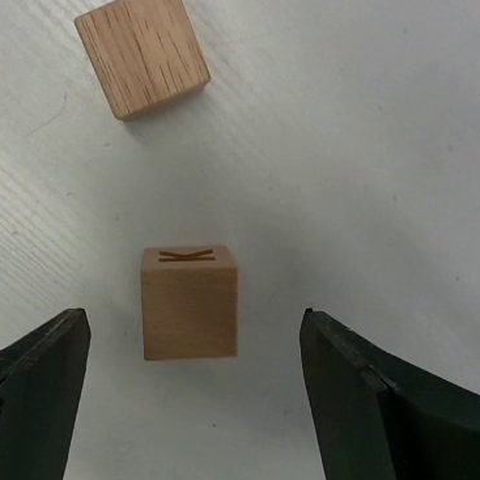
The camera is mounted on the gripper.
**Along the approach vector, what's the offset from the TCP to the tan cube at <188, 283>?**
1.1 centimetres along the approach axis.

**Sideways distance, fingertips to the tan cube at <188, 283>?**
Just about 0.1 centimetres left.

